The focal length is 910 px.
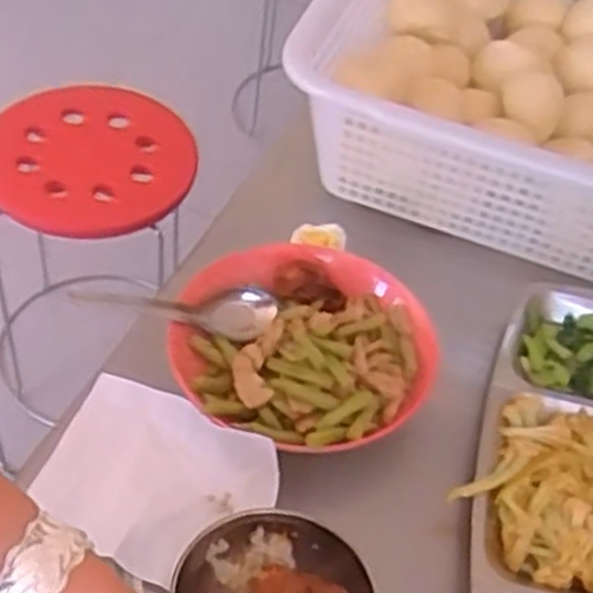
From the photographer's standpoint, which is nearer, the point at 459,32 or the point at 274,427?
the point at 274,427

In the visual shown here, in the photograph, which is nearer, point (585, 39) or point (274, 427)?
point (274, 427)

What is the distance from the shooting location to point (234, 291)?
0.693 meters

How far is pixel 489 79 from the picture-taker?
3.002 ft

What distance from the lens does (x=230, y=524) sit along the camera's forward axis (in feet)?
1.830

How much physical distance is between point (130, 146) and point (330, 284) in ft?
2.279

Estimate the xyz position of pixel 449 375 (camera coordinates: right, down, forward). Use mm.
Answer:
(140, 76, 857)

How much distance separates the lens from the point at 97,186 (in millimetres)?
1264

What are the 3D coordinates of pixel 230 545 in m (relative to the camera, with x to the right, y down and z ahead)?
(-0.042, 0.160, 0.569)

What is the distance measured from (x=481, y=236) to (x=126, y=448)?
1.177 feet

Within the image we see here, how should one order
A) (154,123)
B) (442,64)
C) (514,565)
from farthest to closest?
(154,123), (442,64), (514,565)

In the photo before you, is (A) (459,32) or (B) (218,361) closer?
(B) (218,361)

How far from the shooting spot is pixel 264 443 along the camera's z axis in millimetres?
609

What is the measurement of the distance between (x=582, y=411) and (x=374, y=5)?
0.427m

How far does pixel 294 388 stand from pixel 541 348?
0.214m

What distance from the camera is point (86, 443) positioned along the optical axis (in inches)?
26.34

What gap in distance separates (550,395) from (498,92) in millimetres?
332

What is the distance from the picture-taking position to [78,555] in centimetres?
35.2

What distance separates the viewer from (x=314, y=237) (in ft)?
2.556

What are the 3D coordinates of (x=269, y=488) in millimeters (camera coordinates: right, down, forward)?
(-19, 133, 618)

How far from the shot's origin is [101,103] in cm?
135.8

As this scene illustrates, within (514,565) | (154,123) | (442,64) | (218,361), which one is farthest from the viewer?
(154,123)

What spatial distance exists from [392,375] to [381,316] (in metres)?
0.065
